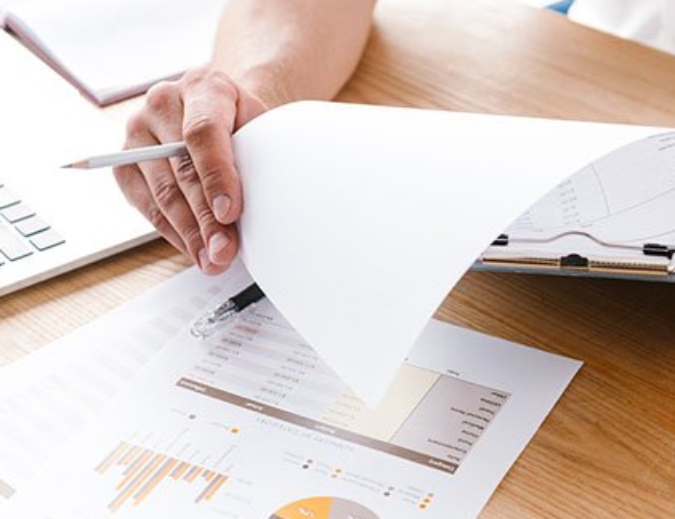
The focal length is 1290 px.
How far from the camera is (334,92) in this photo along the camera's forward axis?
1.15 meters

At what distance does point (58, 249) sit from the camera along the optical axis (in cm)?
94

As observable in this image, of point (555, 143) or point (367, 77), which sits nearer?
point (555, 143)

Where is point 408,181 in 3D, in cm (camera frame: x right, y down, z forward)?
(4, -5, 78)

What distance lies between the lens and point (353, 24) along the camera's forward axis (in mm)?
1183

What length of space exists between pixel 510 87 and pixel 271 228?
399 mm

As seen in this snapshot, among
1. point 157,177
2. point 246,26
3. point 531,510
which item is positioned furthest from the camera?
point 246,26

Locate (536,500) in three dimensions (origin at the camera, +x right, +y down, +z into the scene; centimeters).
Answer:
(11, 14, 73)

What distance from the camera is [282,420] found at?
0.79 meters

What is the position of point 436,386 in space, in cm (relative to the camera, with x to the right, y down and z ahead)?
(6, 8, 81)

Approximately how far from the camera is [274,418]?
791mm

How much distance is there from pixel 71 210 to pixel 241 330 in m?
0.20

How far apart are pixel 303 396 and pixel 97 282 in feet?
0.67

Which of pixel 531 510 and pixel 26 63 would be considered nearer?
pixel 531 510

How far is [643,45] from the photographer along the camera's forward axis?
1198 millimetres

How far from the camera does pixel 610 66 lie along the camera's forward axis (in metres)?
1.17

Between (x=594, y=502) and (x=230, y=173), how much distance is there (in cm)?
32

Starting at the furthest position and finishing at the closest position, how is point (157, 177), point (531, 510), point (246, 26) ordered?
point (246, 26)
point (157, 177)
point (531, 510)

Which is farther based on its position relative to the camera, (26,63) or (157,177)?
(26,63)

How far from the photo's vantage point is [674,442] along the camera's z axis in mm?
775

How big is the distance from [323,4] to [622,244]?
0.45 meters

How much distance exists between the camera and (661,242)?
828mm

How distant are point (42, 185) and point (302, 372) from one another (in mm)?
304
